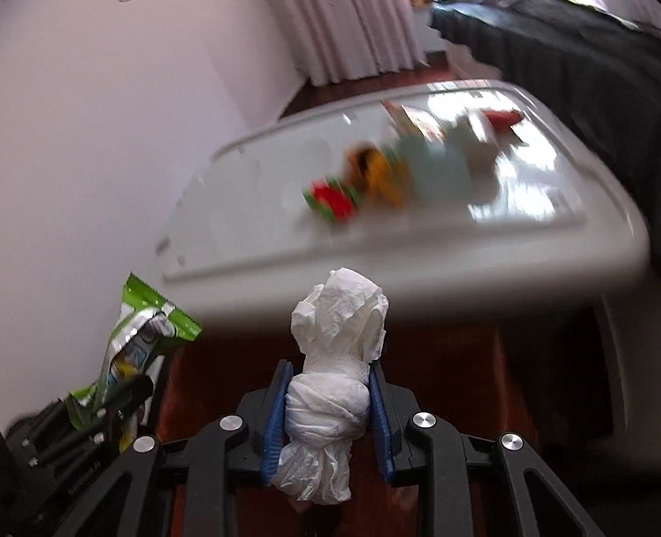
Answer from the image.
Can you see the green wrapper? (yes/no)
yes
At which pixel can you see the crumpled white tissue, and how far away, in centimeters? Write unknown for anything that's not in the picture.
x=336, y=342, 11 cm
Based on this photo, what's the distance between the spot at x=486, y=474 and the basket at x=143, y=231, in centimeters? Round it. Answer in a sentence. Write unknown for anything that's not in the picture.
unknown
